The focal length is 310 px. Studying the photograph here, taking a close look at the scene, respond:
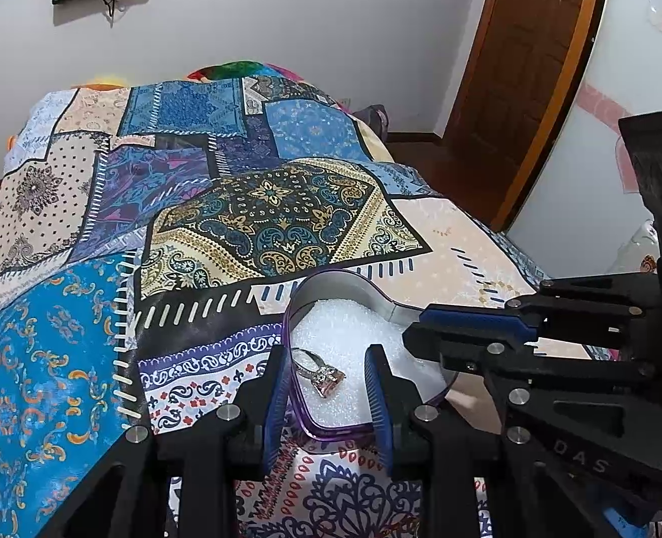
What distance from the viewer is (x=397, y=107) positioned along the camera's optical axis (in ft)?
5.808

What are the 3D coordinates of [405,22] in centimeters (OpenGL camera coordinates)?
(41.6, 139.0, -129.5)

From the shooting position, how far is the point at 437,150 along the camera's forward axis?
2.072 m

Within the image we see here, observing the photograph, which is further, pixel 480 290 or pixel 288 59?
pixel 288 59

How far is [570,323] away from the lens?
0.106 m

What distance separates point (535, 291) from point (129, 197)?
49.4 centimetres

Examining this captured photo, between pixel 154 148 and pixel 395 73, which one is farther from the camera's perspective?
pixel 395 73

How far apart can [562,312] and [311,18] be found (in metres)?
1.571

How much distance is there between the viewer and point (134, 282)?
0.186 metres

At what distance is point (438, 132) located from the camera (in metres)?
2.059

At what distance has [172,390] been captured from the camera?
0.486 feet

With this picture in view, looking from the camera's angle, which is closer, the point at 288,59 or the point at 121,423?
the point at 121,423

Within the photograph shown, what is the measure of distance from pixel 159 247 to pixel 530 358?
235 mm

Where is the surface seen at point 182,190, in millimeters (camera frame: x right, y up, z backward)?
(-149, 80, -281)

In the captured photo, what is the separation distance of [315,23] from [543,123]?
3.604 ft

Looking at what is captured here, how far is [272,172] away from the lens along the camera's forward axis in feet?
0.945

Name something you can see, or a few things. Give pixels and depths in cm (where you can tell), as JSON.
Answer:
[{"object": "wooden door", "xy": [519, 78], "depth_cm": 130.7}, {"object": "heart-shaped purple box", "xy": [301, 414], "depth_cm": 12.2}, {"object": "silver ring", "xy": [320, 373]}]

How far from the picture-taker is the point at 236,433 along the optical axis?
2.80 inches
